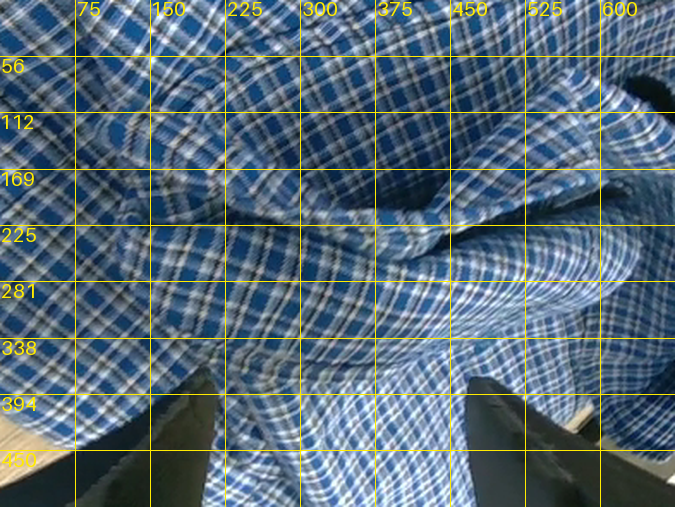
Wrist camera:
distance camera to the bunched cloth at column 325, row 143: 15 centimeters
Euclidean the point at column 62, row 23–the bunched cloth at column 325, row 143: 6 centimeters
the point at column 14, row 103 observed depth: 13 centimeters
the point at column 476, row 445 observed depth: 13 centimeters
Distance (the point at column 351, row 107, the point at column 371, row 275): 4 centimeters
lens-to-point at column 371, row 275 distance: 14 centimeters
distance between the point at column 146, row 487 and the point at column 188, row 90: 8 centimeters
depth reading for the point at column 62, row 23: 12 centimeters
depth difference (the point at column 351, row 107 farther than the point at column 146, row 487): 6 centimeters
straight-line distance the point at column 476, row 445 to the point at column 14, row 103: 11 centimeters
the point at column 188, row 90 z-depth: 14 centimeters
